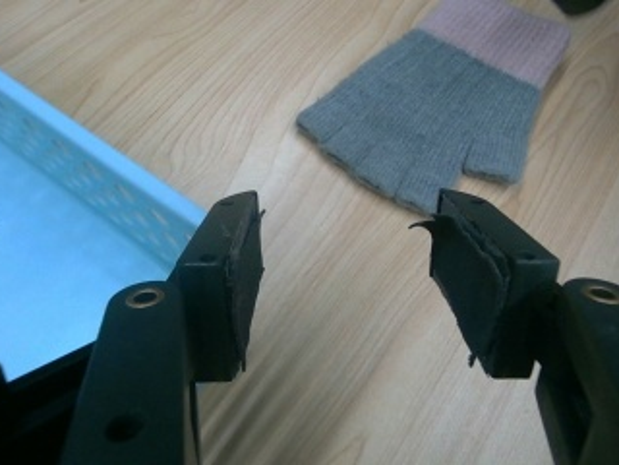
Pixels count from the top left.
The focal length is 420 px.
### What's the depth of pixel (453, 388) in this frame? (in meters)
Approx. 0.178m

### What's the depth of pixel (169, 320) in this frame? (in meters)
Approx. 0.069m

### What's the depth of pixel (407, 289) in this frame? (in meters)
Approx. 0.197m

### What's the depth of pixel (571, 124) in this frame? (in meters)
Approx. 0.239m

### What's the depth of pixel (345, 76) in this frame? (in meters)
Approx. 0.253m

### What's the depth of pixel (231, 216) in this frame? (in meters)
Approx. 0.096m

